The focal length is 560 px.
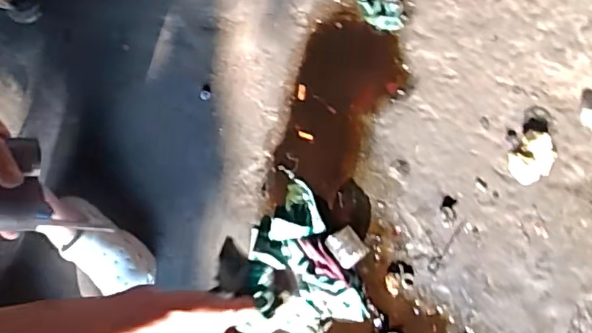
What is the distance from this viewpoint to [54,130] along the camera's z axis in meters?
1.195

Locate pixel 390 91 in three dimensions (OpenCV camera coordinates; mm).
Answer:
(210, -168, 1241)

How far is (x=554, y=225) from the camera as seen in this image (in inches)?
46.01

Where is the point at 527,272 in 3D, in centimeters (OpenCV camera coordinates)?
(48.0, 22.0, 115.7)

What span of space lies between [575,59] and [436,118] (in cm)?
35.0

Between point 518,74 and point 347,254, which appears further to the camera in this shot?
point 518,74

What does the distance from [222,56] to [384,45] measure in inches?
14.35

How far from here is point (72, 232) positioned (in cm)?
102.8

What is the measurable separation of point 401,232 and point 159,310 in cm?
82.5

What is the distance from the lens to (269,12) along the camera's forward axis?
1.291 m

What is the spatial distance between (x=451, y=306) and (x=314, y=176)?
1.317 ft

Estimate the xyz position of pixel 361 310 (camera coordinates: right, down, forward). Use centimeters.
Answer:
(13.3, 29.1, 112.8)

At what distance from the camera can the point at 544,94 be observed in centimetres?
125.3

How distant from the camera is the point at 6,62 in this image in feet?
4.041

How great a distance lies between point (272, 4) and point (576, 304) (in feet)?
3.024

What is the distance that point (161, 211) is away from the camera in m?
1.152

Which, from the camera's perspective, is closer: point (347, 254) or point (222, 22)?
point (347, 254)

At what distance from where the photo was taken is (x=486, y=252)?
1164mm

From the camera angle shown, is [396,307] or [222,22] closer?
[396,307]

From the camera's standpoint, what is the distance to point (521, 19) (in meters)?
1.288

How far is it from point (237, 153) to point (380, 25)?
44.2cm
